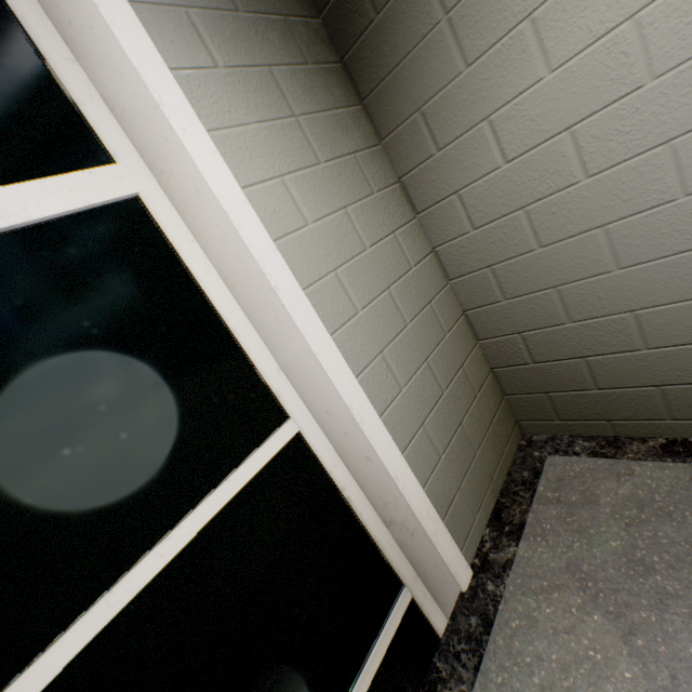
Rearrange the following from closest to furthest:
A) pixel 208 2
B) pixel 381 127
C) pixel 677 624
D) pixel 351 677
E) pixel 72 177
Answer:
pixel 72 177
pixel 677 624
pixel 208 2
pixel 351 677
pixel 381 127

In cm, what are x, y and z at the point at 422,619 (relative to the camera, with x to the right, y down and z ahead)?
(31, 111, 141)

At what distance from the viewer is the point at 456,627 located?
3.95ft

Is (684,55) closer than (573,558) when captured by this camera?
Yes

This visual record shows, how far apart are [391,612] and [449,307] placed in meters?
1.25

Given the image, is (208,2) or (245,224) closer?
(245,224)

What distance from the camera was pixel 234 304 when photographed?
1.09m

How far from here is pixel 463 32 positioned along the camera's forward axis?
1.11 meters

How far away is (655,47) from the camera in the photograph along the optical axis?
2.96 feet

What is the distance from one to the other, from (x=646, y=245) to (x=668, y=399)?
0.63m

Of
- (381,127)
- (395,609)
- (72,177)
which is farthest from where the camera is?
(381,127)

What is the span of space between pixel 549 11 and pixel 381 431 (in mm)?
1327

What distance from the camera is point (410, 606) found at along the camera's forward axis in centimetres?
138

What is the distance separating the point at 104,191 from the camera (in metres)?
0.91

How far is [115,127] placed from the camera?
0.95 meters

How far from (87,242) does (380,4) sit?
1.25 metres

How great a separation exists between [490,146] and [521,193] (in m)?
0.20

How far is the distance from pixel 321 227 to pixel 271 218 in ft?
0.62

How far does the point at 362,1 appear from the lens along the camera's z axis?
4.04 feet

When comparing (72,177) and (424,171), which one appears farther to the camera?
(424,171)

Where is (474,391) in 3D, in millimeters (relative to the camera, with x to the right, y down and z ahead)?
(594, 213, 1604)

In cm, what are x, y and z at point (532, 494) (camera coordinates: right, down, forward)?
(81, 64, 150)

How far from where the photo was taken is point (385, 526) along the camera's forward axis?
4.37ft
